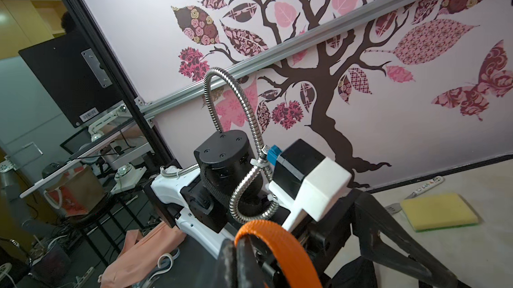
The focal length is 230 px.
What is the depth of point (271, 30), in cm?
54.7
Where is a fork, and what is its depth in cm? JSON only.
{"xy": [428, 185], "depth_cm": 58.0}
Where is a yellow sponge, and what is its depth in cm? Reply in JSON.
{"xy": [439, 210], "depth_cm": 50.9}
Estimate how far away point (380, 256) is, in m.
0.223
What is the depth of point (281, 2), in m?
0.521
